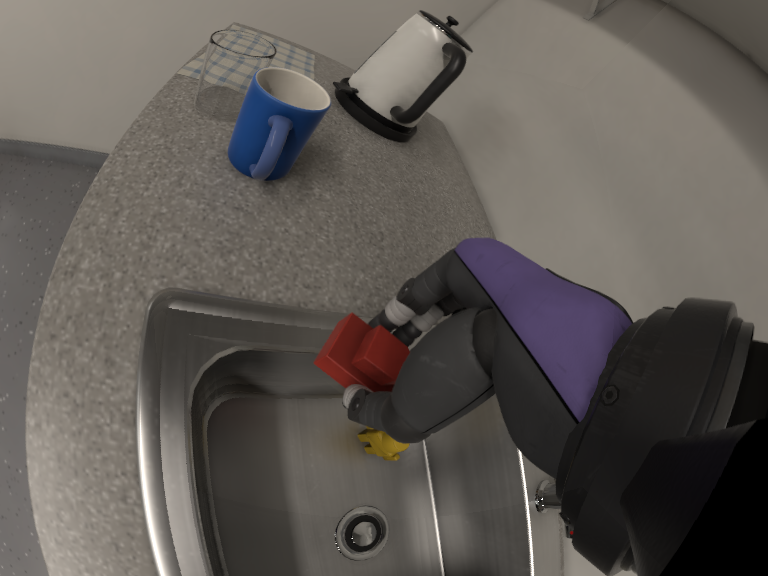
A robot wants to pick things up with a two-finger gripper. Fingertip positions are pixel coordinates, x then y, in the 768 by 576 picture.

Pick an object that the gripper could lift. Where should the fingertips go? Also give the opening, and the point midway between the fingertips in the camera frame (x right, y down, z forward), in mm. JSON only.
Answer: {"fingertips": [[242, 92], [310, 141]], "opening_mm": 90, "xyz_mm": [-101, -161, 228]}

